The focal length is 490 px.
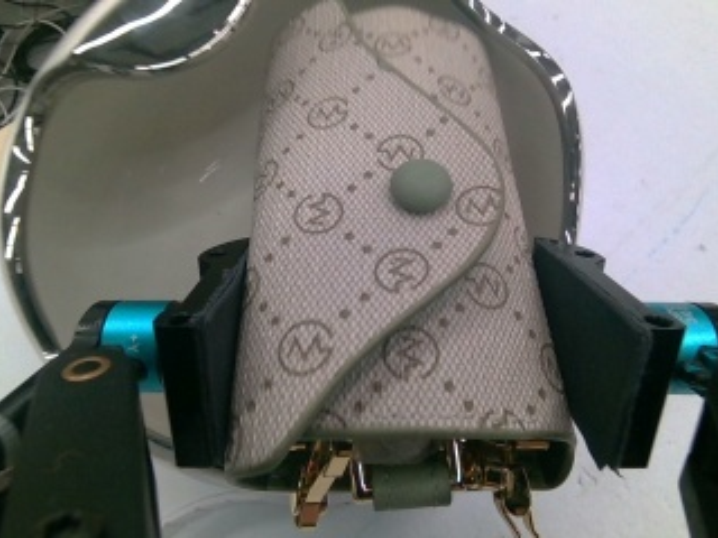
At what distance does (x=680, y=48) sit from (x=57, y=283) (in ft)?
0.887

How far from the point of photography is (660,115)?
21.3 centimetres

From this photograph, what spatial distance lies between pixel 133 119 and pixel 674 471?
0.633 feet

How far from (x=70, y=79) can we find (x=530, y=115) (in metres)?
0.102

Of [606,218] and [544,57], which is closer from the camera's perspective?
[544,57]

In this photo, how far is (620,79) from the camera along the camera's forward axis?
8.79 inches

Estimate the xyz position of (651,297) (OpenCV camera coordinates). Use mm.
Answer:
(109, 10, 181)

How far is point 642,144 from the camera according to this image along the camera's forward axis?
0.208 meters

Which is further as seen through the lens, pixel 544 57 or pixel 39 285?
pixel 544 57

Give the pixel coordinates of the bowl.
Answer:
[117,211]

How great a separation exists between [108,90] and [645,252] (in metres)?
0.188

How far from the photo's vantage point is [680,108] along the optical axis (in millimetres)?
214

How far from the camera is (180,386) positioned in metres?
0.067

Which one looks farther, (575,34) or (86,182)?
(575,34)

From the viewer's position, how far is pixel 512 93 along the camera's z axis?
0.122 metres

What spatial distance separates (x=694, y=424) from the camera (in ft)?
0.534

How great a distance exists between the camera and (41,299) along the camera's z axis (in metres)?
0.094

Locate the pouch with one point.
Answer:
[387, 292]

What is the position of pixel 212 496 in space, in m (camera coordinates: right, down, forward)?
(-0.048, 0.075, 0.159)
